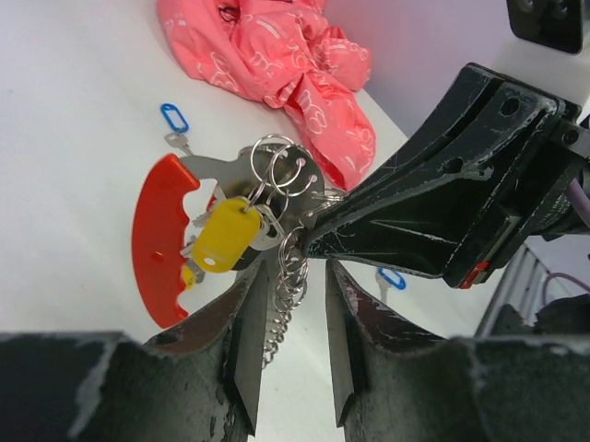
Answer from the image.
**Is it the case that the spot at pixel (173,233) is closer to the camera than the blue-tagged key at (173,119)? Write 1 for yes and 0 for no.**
1

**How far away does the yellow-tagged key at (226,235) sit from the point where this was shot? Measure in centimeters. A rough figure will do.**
Approx. 16 cm

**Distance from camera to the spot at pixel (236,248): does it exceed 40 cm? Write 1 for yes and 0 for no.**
0

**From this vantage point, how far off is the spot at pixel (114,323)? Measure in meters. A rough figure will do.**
Approx. 0.29 m

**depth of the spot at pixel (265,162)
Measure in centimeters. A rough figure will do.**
Approx. 15 cm

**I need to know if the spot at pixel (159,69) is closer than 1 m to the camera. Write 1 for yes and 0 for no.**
1

